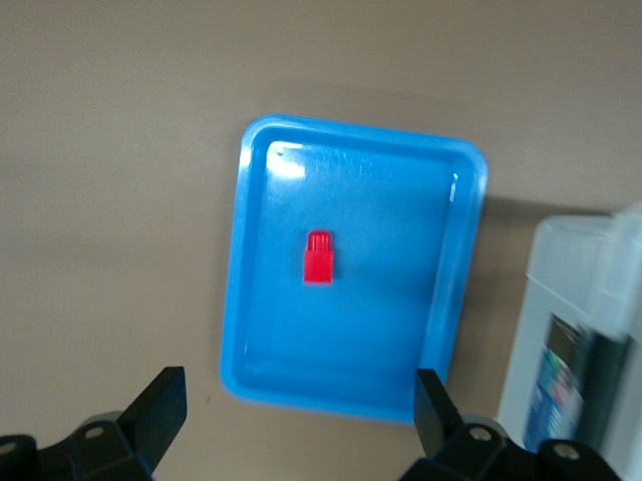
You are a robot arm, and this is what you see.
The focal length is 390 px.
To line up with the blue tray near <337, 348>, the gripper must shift right.
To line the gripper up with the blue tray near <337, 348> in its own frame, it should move 1.0 inches right and 3.7 inches down.
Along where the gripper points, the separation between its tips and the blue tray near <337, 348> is 12.2 inches.
